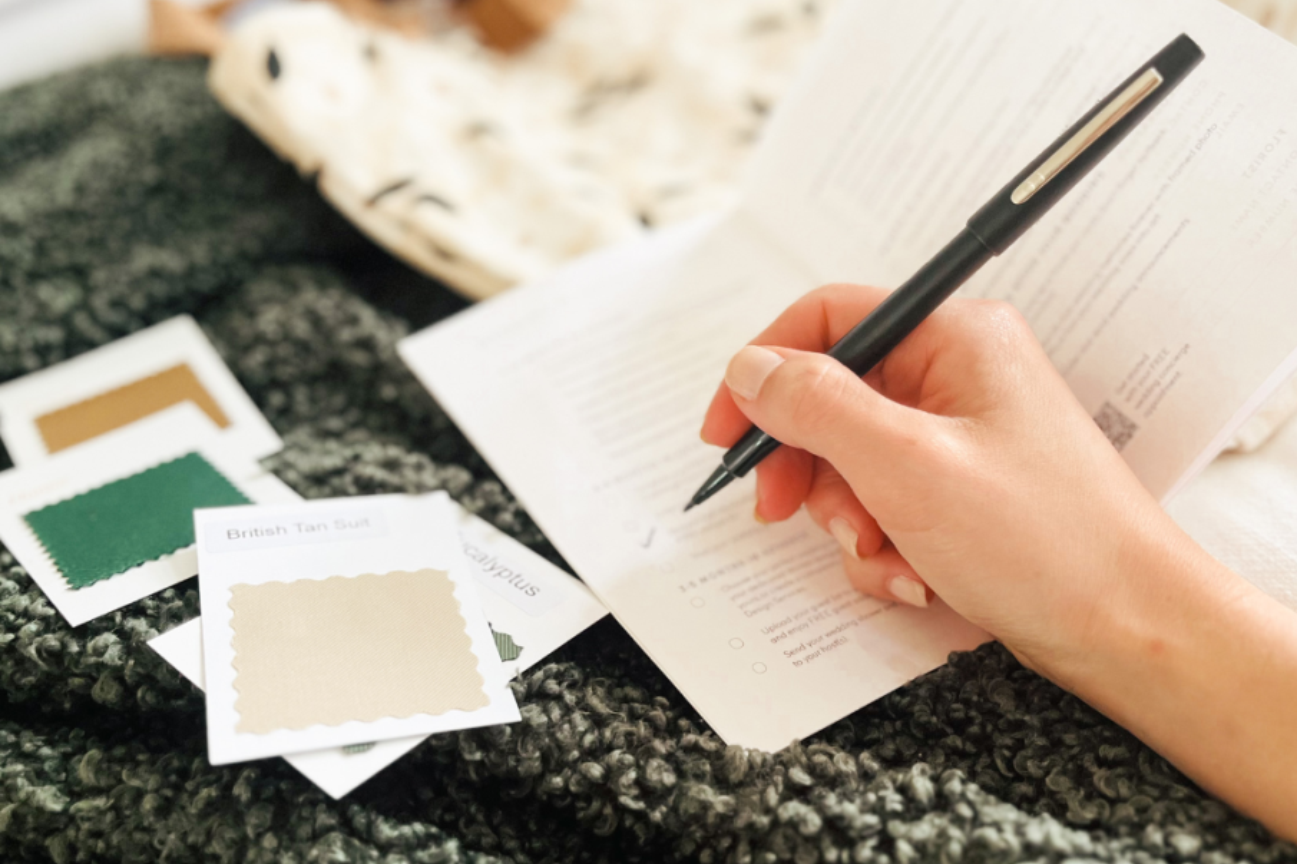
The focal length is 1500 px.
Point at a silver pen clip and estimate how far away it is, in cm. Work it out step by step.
Location: (1088, 135)
Edge pixels: (1011, 201), (1157, 72)
Apparent size = √((1157 - 1011)² + (201 - 72)²) = 195 px
True size ≈ 4.1 cm
Depth = focal length × true size / apparent size = 1500 × 4.1 / 195 = 31.5 cm
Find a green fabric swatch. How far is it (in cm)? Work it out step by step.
Location: (131, 519)
Edge pixels: (49, 552), (228, 482)
Apparent size = √((228 - 49)² + (552 - 482)²) = 192 px
True size ≈ 4.2 cm
Depth = focal length × true size / apparent size = 1500 × 4.2 / 192 = 32.8 cm
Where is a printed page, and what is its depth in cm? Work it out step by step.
Location: (639, 460)
Edge pixels: (535, 285), (839, 717)
Apparent size = √((839 - 535)² + (717 - 285)²) = 528 px
True size ≈ 12.3 cm
Depth = focal length × true size / apparent size = 1500 × 12.3 / 528 = 34.9 cm
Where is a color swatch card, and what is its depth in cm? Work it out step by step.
Location: (509, 613)
Edge pixels: (201, 688), (579, 582)
Apparent size = √((579 - 201)² + (688 - 582)²) = 393 px
True size ≈ 8.3 cm
Depth = focal length × true size / apparent size = 1500 × 8.3 / 393 = 31.7 cm
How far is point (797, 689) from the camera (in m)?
0.308
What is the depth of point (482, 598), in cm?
32.1
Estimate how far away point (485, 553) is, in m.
0.332
